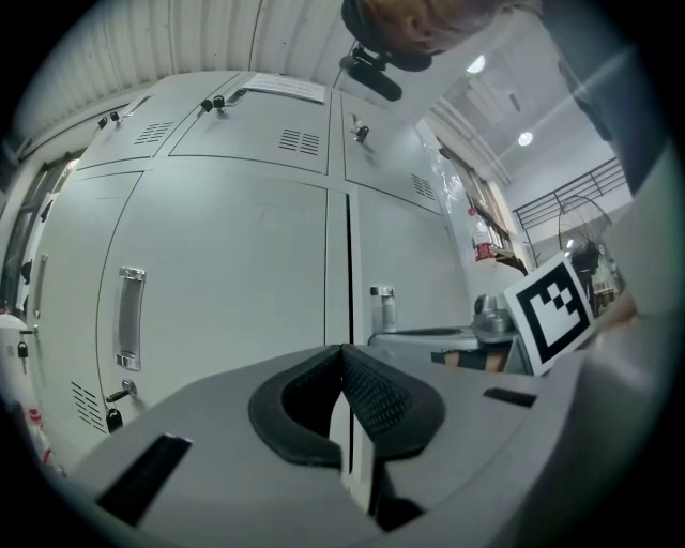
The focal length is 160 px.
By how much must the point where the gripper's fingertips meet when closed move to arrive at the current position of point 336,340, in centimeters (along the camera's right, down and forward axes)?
(-1.3, 3.0, 6.6)

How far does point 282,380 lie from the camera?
6.3 centimetres

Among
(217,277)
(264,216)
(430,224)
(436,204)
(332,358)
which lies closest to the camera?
(332,358)

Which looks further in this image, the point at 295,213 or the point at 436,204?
the point at 436,204

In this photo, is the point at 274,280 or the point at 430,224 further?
the point at 430,224

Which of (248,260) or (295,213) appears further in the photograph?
(295,213)

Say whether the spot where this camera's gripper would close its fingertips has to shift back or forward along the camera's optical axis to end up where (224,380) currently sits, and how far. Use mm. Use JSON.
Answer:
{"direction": "back", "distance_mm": 54}

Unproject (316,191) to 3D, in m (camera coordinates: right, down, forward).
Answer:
(-0.035, -0.112, 0.218)

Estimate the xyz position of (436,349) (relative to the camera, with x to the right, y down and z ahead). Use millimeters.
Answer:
(73, 62, 106)

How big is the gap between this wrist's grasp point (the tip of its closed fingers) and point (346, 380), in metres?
0.026

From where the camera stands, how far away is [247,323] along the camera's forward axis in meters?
0.146

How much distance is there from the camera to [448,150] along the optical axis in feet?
9.861

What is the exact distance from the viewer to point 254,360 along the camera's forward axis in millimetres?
138

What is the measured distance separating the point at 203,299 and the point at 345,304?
15.6cm

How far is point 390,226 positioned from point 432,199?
191mm

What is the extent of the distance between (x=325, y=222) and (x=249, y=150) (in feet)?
0.553

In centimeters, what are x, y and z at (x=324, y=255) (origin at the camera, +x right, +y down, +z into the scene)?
(-2.0, -1.7, 19.8)

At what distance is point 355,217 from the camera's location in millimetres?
233

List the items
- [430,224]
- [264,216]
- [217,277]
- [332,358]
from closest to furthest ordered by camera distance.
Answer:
[332,358]
[217,277]
[264,216]
[430,224]

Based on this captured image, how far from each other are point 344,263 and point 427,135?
107.80 inches

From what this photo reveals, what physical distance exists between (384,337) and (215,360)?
168 millimetres

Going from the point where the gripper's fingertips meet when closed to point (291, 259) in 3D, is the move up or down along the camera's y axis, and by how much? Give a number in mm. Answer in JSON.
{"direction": "up", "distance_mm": 64}

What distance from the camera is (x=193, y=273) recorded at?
5.30 inches

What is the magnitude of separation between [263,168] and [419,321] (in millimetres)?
324

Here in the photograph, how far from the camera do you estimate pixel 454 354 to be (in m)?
0.098

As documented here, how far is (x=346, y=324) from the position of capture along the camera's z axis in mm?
185

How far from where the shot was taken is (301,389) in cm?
6.7
